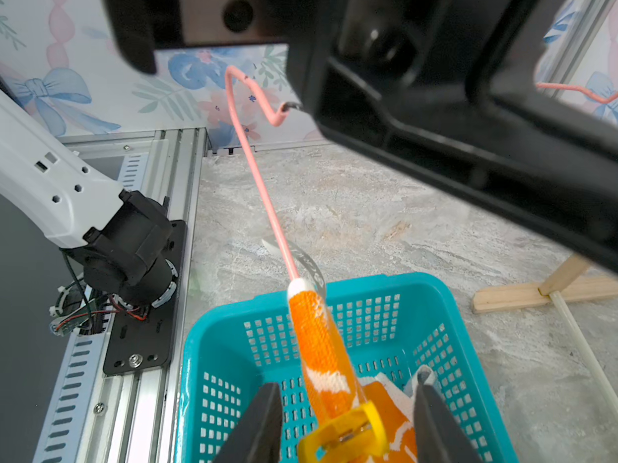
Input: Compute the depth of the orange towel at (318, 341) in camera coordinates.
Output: 0.132 m.
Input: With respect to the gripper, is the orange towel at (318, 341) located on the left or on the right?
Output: Left.
